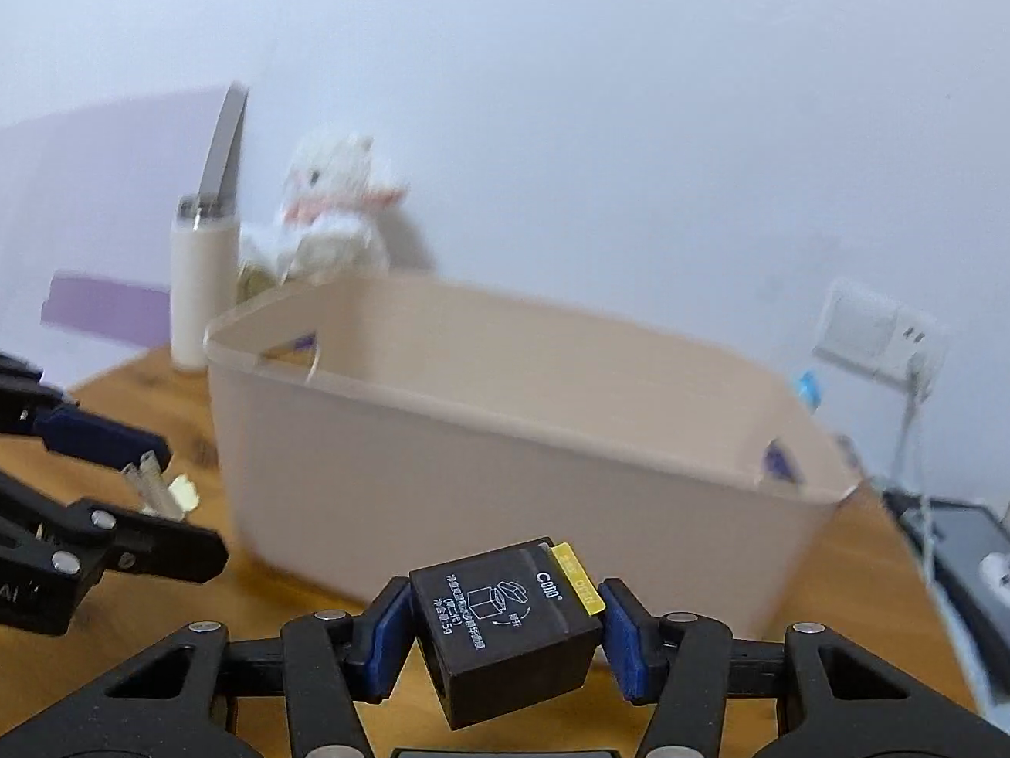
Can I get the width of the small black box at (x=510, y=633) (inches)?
1.6 inches
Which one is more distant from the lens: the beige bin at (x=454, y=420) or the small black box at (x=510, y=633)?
the beige bin
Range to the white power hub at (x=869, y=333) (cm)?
58.2 centimetres
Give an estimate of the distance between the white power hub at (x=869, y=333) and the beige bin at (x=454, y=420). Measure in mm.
612 millimetres
